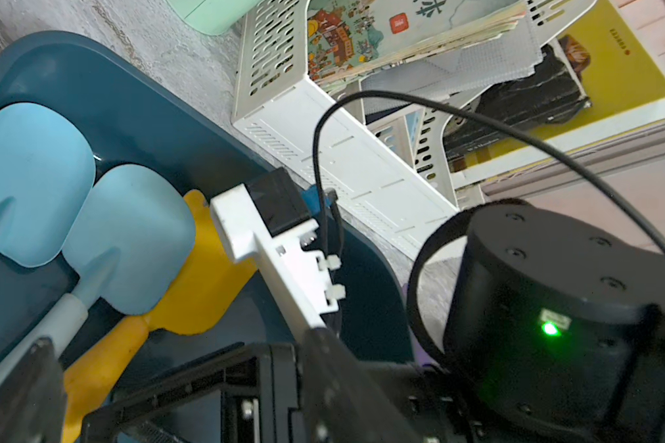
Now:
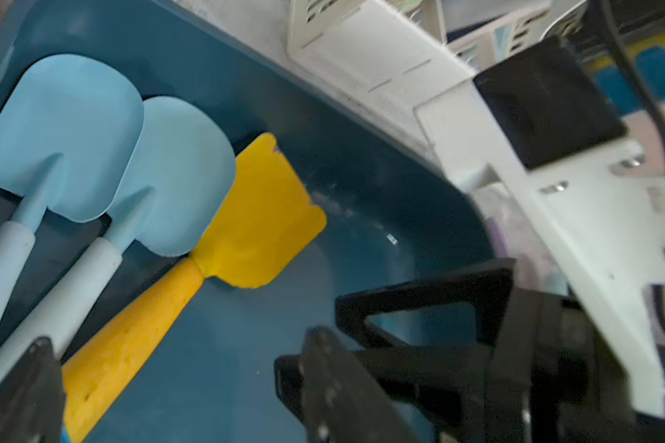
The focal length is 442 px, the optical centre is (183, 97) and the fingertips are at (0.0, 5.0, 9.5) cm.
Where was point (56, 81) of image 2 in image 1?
[17, 129]
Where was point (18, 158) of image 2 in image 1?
out of view
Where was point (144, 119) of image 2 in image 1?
[95, 172]
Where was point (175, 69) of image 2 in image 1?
[132, 129]
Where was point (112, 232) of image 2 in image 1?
[79, 288]
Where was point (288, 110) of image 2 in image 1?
[230, 171]
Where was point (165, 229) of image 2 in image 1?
[127, 288]
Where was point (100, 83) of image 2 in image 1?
[56, 134]
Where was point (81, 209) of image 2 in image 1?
[29, 254]
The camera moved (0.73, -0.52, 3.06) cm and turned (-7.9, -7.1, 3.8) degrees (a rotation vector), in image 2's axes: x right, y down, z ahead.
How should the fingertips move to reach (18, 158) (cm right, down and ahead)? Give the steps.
Same point in image 1: out of view, so can't triangulate
Estimated depth ≈ 22.0 cm
Right of the camera ≈ -8.2 cm
Down from the camera ≈ 2.8 cm
Offset = (right, down, depth) - fingertips = (-8.2, 2.8, 22.0) - (0.0, 5.0, 9.5) = (-8.2, -2.2, 12.5) cm
Between the fingers? no
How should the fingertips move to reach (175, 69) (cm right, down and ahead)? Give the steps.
Same point in image 1: (132, 129)
Lens distortion: small
With the camera's turn undone = (132, 129) rotated by (7.9, 7.1, -3.8) degrees = (187, 69)
Disparity in x = 187 - 175 = 12 px
Pixels from centre = 187 - 183 = 4 px
Depth = (focal length × move right - pixels from centre × move ahead) / disparity = (442 × 0.73 - 4 × 3.06) / 12 = (322.66 - 12.24) / 12 = 310.42 / 12 = 25.9 cm
Right of the camera = (x - centre x) × depth / focal length = (175 - 183) × 25.9 / 442 = -0.5 cm
Down from the camera = (y - centre y) × depth / focal length = (69 - 97) × 25.9 / 442 = -1.6 cm
Offset = (right, down, depth) - fingertips = (-0.5, -1.6, 25.9) - (0.0, 5.0, 9.5) = (-0.5, -6.6, 16.4) cm
Between the fingers? no
